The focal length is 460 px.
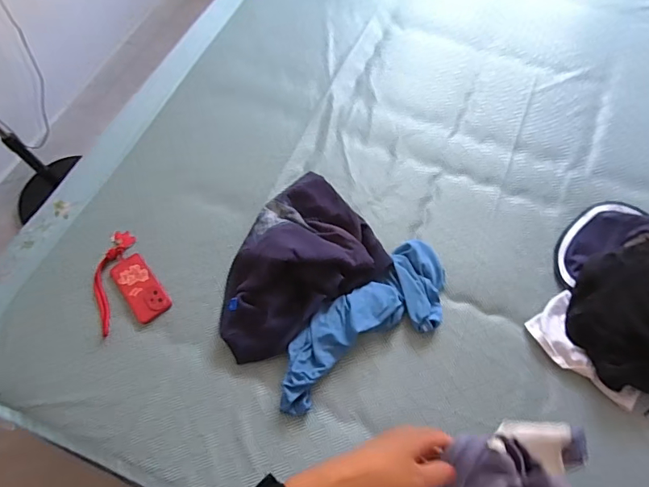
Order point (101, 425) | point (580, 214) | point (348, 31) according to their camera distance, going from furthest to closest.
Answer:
point (348, 31), point (580, 214), point (101, 425)

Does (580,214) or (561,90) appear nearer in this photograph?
(580,214)

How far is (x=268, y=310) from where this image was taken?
0.98m

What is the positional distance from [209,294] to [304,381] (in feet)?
1.01

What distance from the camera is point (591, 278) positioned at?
98.8cm

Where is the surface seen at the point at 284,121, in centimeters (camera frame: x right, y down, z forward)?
(-10.9, -33.9, 125.2)

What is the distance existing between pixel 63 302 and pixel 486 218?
1.02 meters

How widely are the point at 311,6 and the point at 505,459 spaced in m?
1.39

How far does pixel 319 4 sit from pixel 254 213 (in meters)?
0.77

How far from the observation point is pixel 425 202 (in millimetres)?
1142

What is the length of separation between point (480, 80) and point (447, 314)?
726 mm

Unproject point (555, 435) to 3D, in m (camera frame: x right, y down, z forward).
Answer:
(0.383, 0.316, 0.748)

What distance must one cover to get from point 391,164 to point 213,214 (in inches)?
18.58

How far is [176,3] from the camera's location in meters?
2.14

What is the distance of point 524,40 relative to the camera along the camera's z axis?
1.36m

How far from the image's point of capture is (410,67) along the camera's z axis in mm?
1327

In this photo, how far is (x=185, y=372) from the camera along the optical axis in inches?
38.48

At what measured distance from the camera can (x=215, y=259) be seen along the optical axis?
1.10 metres

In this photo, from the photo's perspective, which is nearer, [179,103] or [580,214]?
[580,214]

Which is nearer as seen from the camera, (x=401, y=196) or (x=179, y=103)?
(x=401, y=196)

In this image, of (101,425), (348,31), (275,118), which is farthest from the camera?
(348,31)

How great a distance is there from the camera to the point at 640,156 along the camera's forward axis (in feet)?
3.81

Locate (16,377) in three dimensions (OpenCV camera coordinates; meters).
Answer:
(-0.650, 0.283, 0.995)
